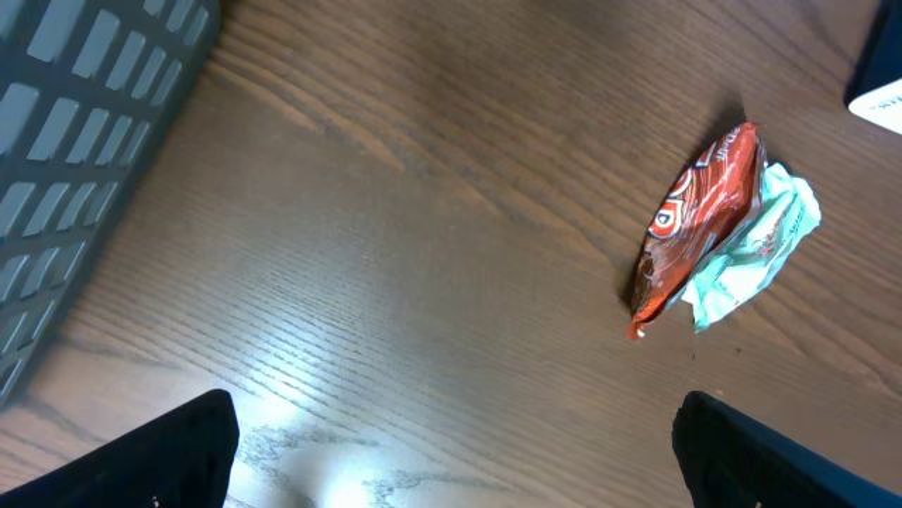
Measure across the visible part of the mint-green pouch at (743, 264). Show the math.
Real span ~ 12.5 cm
Endpoints: (697, 331), (802, 181)
Span in the image = sqrt((802 - 697)**2 + (331 - 181)**2) = 183 px
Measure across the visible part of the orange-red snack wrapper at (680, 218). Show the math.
Real span ~ 4.6 cm
Endpoints: (663, 202), (712, 248)
Span in the image = sqrt((712 - 663)**2 + (248 - 202)**2) = 67 px
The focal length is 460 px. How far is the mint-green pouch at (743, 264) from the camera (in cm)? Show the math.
Distance = focal length * real span / span in the image = 460 * 12.5 / 183 = 31.4 cm
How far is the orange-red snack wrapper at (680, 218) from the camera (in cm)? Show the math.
Distance = focal length * real span / span in the image = 460 * 4.6 / 67 = 31.6 cm
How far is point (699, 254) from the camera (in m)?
0.304
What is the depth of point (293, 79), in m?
0.298
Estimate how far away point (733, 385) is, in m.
0.355
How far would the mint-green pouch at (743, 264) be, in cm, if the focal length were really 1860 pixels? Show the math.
Distance = focal length * real span / span in the image = 1860 * 12.5 / 183 = 127.0 cm
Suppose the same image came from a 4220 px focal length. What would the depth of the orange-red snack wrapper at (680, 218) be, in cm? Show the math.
Distance = focal length * real span / span in the image = 4220 * 4.6 / 67 = 289.7 cm
